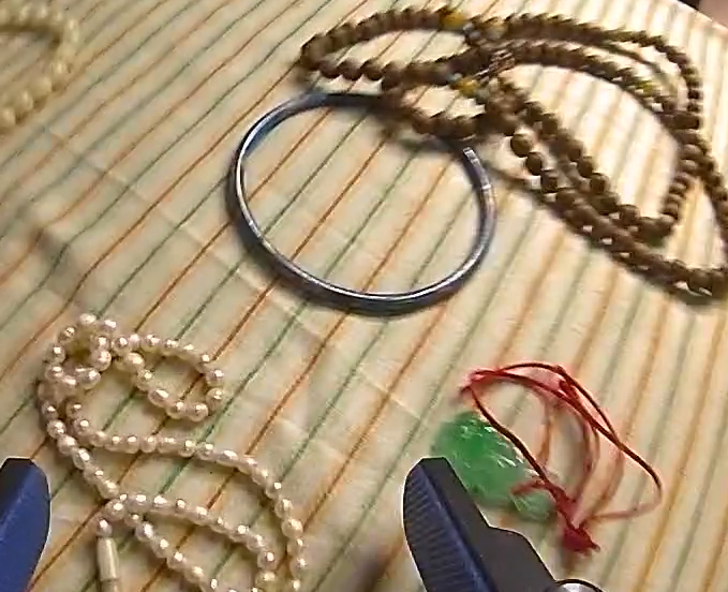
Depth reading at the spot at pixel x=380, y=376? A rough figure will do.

I'd estimate 147 mm.

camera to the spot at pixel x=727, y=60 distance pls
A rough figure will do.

About 242 mm from the camera.

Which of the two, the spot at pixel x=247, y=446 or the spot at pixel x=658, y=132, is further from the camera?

The spot at pixel x=658, y=132 is farther.

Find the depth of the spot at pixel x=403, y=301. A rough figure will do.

The spot at pixel x=403, y=301 sits about 155 mm away.

